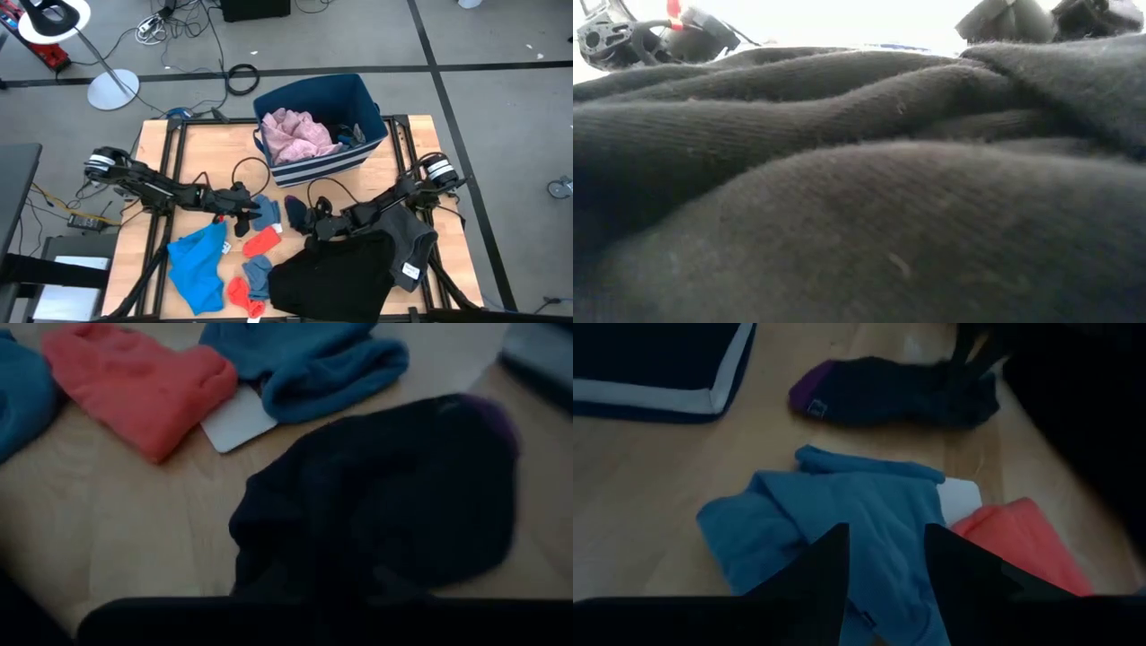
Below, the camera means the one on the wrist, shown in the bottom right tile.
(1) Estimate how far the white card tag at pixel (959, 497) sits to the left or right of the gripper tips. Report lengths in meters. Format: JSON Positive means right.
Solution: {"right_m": 0.051}
